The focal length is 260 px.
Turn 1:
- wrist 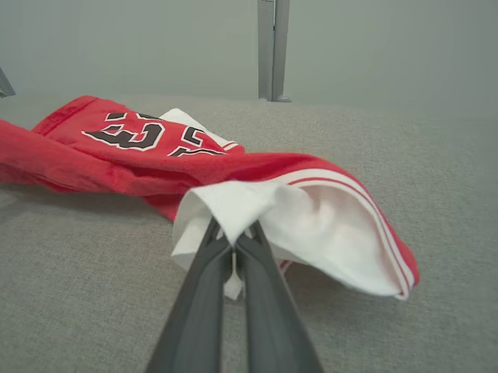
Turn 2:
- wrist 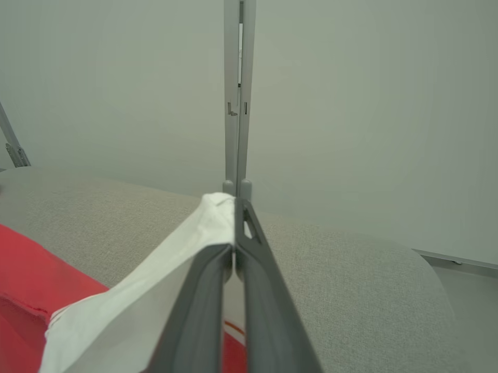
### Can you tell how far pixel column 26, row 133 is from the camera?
95.4 cm.

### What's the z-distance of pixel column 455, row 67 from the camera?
57.2 cm.

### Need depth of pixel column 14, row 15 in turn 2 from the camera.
70.0 cm.

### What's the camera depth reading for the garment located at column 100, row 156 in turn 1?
19.5 cm.

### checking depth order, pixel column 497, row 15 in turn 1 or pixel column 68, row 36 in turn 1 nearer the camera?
Pixel column 497, row 15 in turn 1.

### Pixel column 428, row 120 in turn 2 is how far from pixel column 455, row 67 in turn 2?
12.0 cm.

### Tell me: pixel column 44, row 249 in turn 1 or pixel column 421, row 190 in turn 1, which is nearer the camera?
Pixel column 44, row 249 in turn 1.

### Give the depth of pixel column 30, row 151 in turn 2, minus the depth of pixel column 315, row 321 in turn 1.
85.4 cm.

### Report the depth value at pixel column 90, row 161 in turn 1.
18.8 cm.

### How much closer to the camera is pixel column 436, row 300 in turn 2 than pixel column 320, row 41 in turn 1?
20.5 cm.

